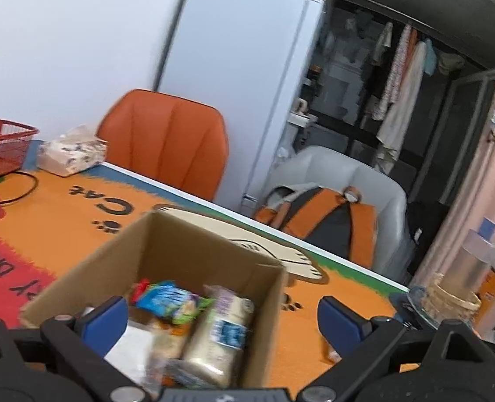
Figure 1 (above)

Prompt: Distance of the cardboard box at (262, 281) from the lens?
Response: roughly 0.333 m

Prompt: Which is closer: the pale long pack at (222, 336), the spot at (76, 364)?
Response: the spot at (76, 364)

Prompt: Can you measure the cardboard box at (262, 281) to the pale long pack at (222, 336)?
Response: roughly 0.091 m

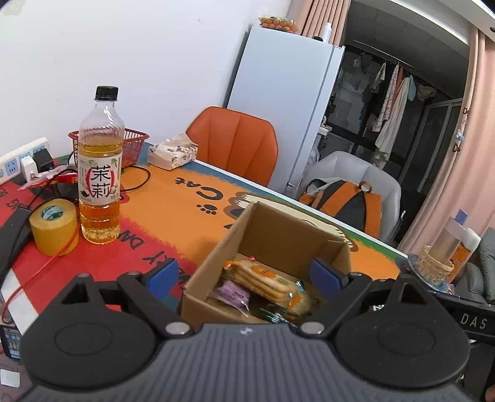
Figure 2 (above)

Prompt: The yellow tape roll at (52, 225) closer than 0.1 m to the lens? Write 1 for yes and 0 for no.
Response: 0

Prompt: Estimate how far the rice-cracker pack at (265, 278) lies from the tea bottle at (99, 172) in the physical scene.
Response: roughly 0.246 m

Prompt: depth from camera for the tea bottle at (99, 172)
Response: roughly 0.246 m

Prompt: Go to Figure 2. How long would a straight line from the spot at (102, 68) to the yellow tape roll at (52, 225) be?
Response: roughly 0.536 m

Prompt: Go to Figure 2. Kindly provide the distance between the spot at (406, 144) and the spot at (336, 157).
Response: roughly 2.586 m

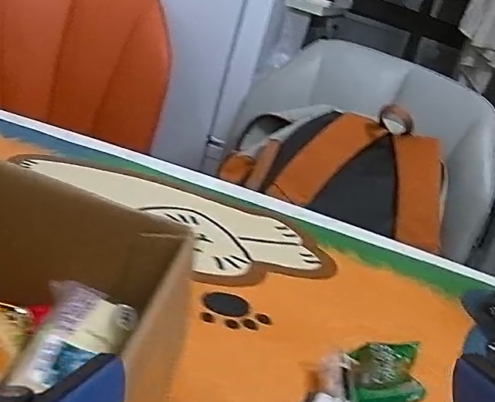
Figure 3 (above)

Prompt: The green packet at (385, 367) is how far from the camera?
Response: roughly 0.351 m

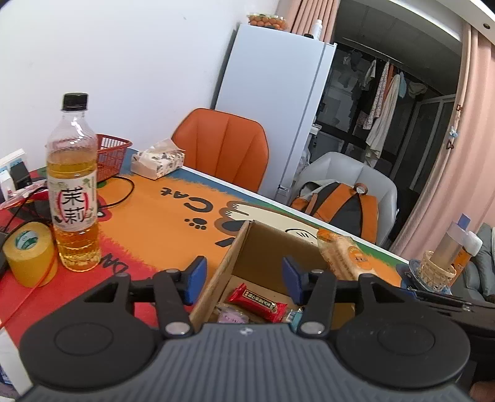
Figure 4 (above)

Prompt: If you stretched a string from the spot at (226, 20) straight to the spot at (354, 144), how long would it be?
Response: roughly 2.591 m

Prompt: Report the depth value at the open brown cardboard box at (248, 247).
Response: roughly 0.309 m

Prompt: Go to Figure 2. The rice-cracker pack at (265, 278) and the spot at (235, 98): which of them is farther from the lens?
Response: the spot at (235, 98)

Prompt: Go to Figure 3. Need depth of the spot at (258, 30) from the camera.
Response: roughly 1.172 m

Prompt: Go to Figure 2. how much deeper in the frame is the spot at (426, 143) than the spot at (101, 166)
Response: roughly 1.979 m

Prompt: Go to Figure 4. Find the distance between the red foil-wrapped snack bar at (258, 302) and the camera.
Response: roughly 0.274 m

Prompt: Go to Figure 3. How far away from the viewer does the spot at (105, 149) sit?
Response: roughly 0.648 m

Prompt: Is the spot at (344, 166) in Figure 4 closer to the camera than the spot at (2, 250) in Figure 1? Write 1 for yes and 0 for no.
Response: 0

